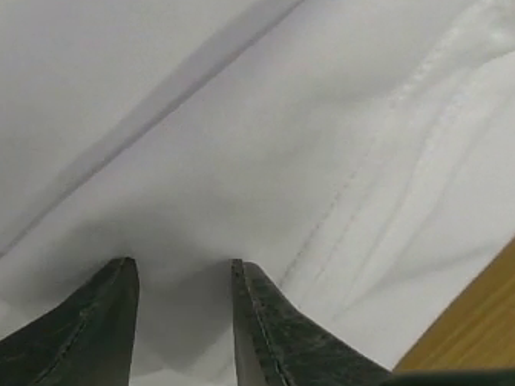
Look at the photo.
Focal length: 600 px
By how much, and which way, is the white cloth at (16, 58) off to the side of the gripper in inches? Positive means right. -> -1.4
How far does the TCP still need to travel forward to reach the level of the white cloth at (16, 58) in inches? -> 0.9
